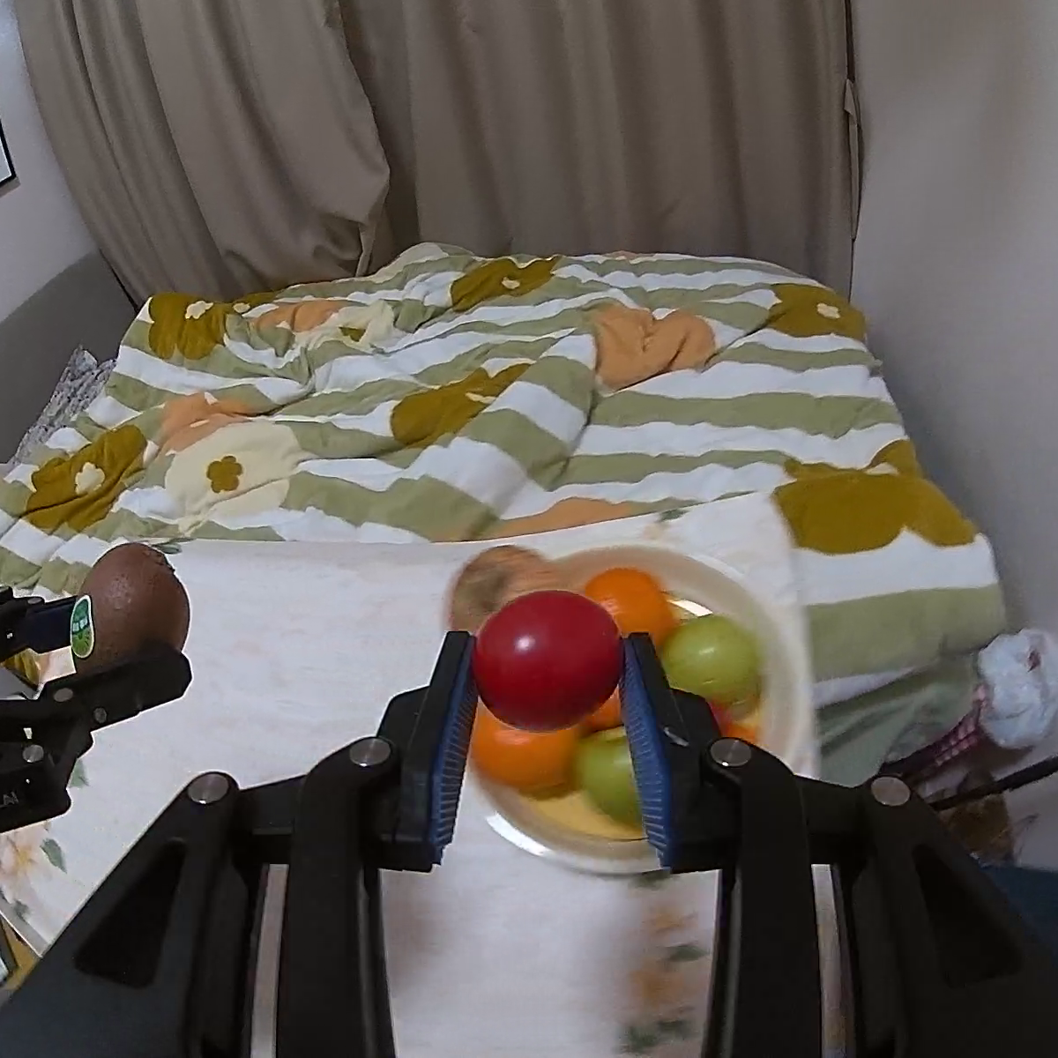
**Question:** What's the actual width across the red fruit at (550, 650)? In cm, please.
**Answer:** About 3.1 cm

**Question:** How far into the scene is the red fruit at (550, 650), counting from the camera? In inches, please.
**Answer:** About 4.1 in

